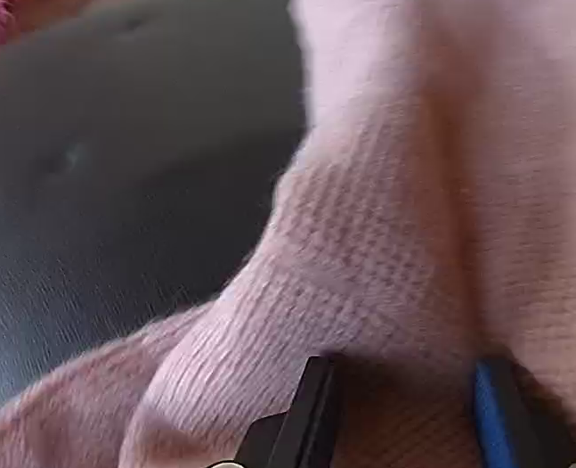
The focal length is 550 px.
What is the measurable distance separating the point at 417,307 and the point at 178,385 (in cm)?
5.1

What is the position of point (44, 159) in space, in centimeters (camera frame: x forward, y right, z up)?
(26.9, -13.1, 3.8)

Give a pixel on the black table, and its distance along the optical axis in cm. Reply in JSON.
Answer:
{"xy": [19, 183], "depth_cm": 26.4}

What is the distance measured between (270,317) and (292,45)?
186 mm

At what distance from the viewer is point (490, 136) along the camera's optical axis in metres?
0.121

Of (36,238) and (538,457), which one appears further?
(36,238)

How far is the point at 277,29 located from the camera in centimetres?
27.1

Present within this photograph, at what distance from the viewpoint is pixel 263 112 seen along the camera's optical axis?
225mm

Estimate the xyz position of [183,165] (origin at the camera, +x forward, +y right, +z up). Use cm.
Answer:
(22.0, -4.3, 2.7)

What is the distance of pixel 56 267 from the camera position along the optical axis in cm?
20.9

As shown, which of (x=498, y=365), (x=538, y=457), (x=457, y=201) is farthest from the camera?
(x=457, y=201)

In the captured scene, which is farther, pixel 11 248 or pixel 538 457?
pixel 11 248

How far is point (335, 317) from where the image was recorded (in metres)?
0.100

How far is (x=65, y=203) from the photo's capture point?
0.235 meters

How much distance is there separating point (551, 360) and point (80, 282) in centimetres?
16.7

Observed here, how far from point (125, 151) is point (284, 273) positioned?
166 mm

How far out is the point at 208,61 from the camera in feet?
0.895

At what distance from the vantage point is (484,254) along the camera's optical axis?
0.106m
